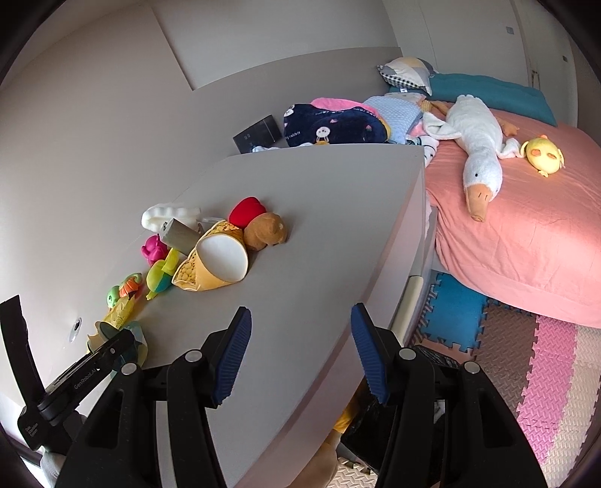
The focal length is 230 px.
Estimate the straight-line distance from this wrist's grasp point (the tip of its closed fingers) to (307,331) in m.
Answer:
0.041

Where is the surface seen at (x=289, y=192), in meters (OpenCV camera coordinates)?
(-0.015, -0.084, 0.307)

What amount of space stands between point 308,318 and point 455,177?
72.6 cm

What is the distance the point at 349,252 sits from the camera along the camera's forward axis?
0.201 m

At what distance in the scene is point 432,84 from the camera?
1133mm

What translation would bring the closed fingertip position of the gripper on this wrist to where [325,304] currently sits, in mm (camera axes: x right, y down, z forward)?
(18, 3, 46)

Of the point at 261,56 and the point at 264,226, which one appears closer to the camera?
the point at 264,226

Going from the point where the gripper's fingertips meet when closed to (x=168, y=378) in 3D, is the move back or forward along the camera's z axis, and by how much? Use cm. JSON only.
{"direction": "back", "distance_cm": 6.8}

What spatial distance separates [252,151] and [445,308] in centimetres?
93.4

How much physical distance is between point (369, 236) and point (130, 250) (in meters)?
0.480

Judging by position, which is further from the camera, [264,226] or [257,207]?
[257,207]

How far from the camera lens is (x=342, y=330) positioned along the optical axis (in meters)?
0.155

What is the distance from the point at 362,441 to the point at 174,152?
93.8cm

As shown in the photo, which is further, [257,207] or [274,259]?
[257,207]

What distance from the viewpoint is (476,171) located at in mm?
501

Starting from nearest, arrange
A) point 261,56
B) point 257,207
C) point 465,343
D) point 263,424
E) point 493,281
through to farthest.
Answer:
point 263,424 → point 257,207 → point 261,56 → point 493,281 → point 465,343

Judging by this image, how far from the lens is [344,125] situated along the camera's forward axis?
51.2 centimetres

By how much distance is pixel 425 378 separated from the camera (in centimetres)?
6.2

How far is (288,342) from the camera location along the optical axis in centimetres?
16.2

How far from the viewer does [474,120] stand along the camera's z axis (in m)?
0.602

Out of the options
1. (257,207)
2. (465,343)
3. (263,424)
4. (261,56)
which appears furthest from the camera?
(465,343)

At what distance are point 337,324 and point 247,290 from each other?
3.71 inches

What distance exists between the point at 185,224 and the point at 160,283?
8.5 centimetres

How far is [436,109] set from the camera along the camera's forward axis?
1064 millimetres

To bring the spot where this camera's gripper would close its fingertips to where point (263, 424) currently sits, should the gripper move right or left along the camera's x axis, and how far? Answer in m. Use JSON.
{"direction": "left", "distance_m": 0.026}

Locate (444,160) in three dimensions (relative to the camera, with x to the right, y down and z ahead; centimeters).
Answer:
(52.5, -34.0, 68.0)

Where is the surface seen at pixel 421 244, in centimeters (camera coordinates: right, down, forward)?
(24.3, -1.8, 42.3)
